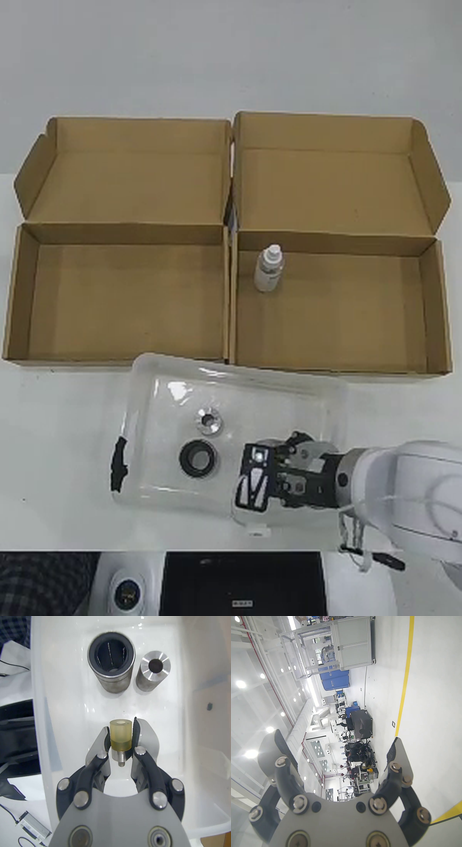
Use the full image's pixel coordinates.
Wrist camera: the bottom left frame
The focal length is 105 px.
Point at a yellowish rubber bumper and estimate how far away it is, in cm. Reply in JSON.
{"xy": [120, 734], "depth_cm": 10.4}
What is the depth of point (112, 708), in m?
0.18
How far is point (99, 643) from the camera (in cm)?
11.3
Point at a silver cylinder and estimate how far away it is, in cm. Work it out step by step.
Position in the image: (152, 672)
Endpoints: (141, 660), (161, 681)
Size in pixels = sqrt((161 - 141)^2 + (681 - 660)^2) = 29 px
Real size ≈ 3.6 cm
Depth = focal length * real size / size in pixels = 105 * 3.6 / 29 = 13.0 cm
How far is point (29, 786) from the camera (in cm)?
43.4
